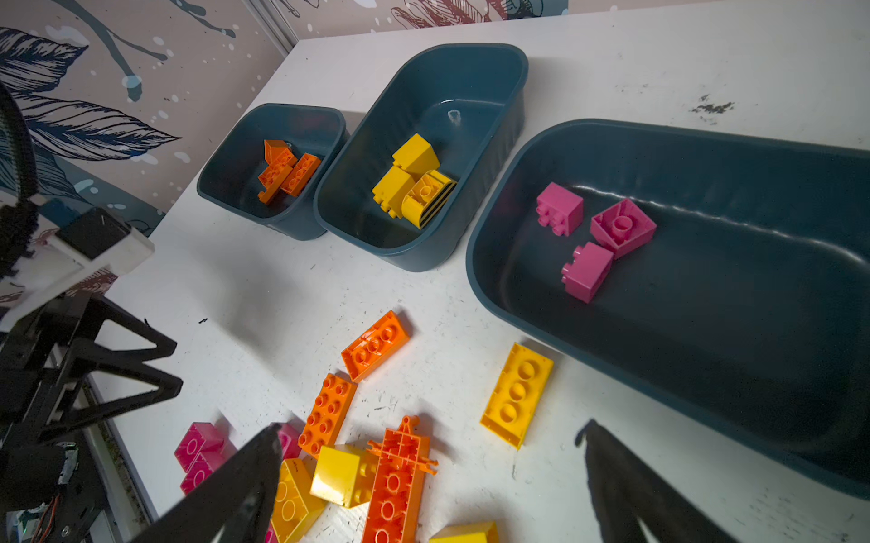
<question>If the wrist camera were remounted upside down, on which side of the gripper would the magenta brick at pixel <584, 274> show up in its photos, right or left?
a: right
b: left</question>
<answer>b</answer>
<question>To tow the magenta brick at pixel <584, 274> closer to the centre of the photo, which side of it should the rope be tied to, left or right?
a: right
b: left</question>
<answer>b</answer>
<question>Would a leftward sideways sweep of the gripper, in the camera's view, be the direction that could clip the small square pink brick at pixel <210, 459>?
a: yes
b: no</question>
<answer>a</answer>
